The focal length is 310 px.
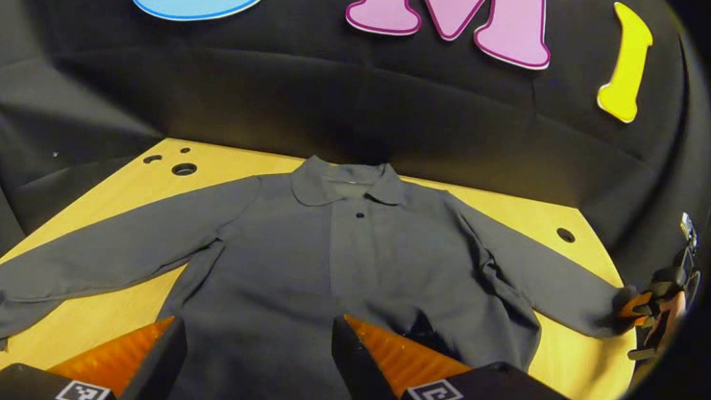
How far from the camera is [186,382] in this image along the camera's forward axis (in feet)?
0.682

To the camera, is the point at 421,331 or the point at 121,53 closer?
the point at 421,331

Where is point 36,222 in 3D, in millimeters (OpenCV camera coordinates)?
(-805, 86, 470)

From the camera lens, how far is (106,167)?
606mm

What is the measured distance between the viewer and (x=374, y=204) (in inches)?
20.43

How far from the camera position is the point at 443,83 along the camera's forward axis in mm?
479

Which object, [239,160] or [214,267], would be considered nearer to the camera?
[214,267]

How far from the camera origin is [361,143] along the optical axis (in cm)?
59.9

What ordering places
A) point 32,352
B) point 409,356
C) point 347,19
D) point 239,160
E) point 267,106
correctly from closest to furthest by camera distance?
point 409,356 < point 32,352 < point 347,19 < point 267,106 < point 239,160

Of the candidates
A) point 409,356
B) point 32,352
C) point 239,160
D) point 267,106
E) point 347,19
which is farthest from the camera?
point 239,160

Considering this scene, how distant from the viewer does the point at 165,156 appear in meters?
0.600

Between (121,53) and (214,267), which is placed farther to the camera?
(121,53)

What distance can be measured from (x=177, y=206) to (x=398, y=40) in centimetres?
47.4

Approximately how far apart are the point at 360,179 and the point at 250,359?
0.406m

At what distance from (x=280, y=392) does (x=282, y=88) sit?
51.8 cm

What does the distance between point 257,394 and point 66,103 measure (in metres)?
0.798

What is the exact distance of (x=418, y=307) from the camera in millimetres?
302

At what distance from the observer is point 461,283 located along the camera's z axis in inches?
14.34

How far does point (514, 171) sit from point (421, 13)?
401 millimetres

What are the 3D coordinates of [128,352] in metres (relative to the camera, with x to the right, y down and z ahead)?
(-0.087, 0.077, 0.088)

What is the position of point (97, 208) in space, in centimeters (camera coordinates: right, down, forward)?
(-45.0, 2.3, 40.4)

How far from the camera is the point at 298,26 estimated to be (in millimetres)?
414

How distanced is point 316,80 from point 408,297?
16.16 inches
